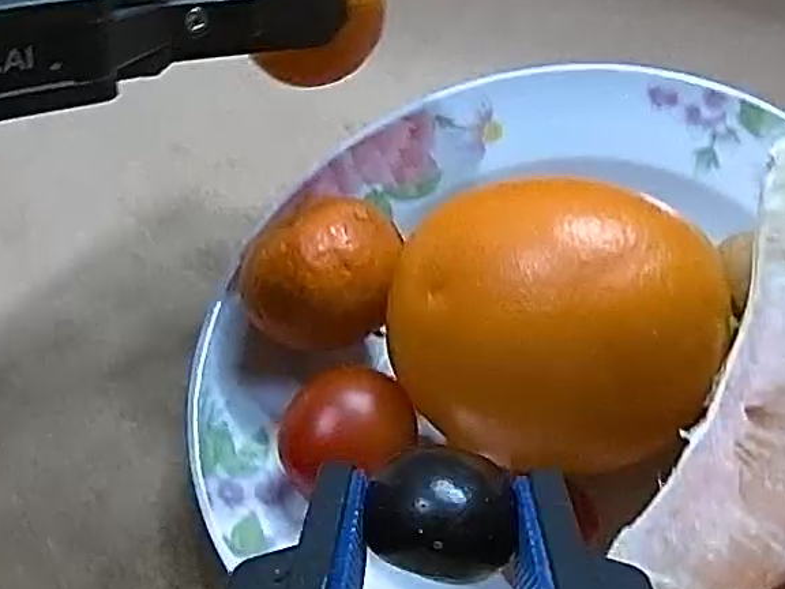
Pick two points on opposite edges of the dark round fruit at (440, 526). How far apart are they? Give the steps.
Actual span ~ 1.9 cm
Edges: (433, 577), (452, 451)
Apparent span = sqrt((452 - 433)**2 + (577 - 451)**2) = 127 px
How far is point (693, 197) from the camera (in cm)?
22.2
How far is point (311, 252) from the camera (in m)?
0.192
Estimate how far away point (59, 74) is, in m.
0.117
